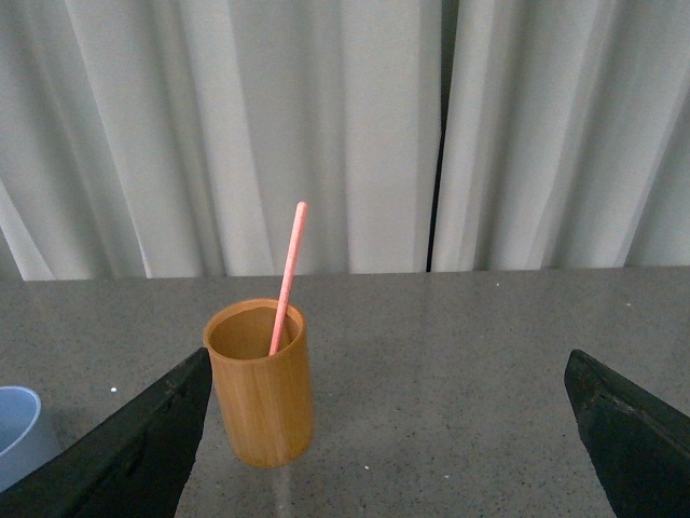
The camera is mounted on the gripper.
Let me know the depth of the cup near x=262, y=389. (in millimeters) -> 322 millimetres.
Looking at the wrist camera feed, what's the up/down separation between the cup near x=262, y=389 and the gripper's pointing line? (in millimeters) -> Down 172 millimetres.
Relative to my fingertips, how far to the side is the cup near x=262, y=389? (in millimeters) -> Left 71 millimetres.
